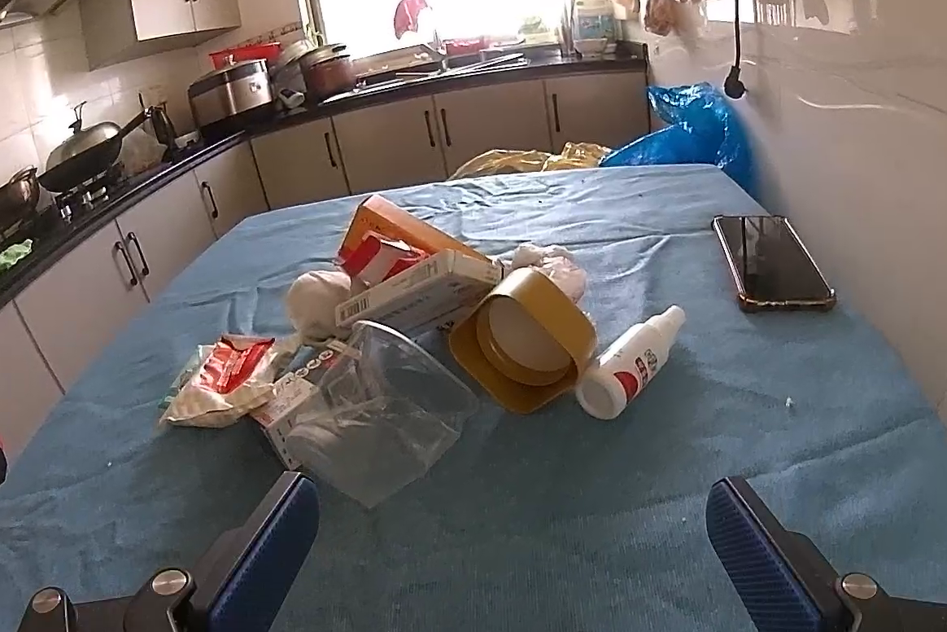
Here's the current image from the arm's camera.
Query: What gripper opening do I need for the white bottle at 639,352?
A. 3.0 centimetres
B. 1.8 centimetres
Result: A. 3.0 centimetres
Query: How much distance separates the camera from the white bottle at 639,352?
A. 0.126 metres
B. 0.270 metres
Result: B. 0.270 metres
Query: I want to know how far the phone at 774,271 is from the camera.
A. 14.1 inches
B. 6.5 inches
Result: A. 14.1 inches
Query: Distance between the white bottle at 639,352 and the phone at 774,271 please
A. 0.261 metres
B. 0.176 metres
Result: B. 0.176 metres
